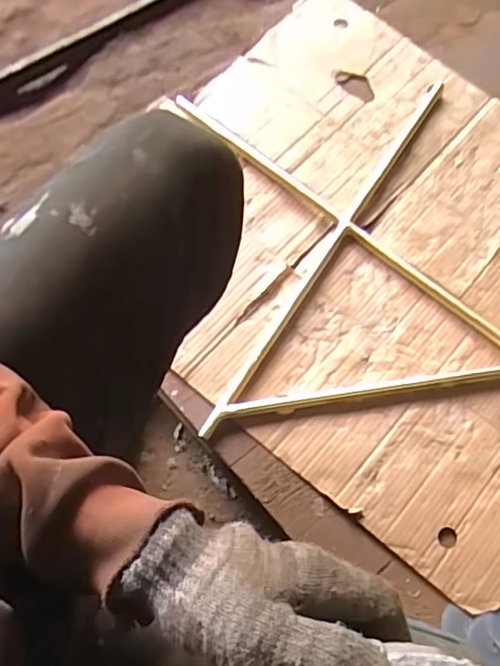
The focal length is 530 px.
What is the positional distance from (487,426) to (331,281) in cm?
28.2

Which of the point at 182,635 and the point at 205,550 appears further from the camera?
the point at 205,550

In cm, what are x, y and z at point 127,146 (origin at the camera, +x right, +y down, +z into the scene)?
(-8.4, -12.3, 43.2)

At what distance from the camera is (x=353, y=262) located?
0.76 meters

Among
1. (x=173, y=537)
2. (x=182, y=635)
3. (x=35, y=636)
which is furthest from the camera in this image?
(x=35, y=636)

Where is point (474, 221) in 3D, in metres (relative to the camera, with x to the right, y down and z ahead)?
(0.322, -0.145, 0.780)

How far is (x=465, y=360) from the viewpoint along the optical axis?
0.69 metres

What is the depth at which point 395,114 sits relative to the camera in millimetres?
859

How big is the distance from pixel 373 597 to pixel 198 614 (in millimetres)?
99

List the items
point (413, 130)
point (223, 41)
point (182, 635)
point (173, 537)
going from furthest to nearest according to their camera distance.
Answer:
point (223, 41)
point (413, 130)
point (173, 537)
point (182, 635)

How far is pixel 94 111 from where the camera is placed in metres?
0.90

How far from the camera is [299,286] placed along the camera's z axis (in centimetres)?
74.4

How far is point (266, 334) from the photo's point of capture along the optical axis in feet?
2.34

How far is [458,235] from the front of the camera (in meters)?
0.77

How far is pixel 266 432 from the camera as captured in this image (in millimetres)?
651

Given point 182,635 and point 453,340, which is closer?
point 182,635

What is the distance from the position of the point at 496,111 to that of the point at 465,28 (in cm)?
16.5

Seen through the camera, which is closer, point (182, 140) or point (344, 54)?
point (182, 140)

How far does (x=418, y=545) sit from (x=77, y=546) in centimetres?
45.2

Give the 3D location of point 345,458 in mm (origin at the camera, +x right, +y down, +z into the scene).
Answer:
(121, 162, 636)

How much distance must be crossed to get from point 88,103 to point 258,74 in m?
0.25

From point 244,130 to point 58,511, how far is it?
0.69m

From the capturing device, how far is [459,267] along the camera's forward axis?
0.75 metres
